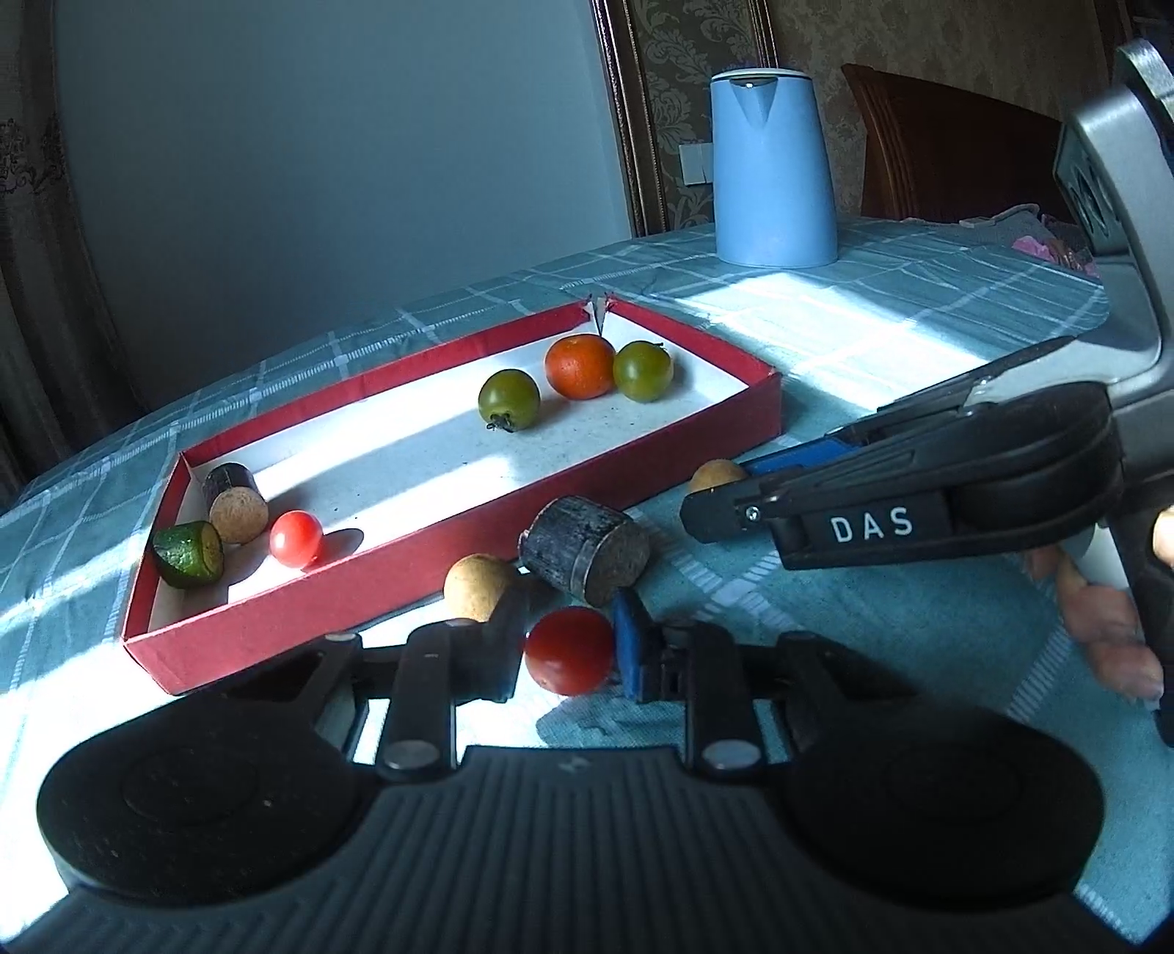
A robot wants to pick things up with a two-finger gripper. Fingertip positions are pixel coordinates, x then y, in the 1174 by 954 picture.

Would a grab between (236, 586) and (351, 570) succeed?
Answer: No

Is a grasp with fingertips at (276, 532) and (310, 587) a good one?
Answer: Yes

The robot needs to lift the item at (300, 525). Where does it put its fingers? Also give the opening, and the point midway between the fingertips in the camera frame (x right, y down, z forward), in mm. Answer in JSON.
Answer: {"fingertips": [[252, 589], [352, 514]], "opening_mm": 62, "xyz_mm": [-124, 39, 229]}

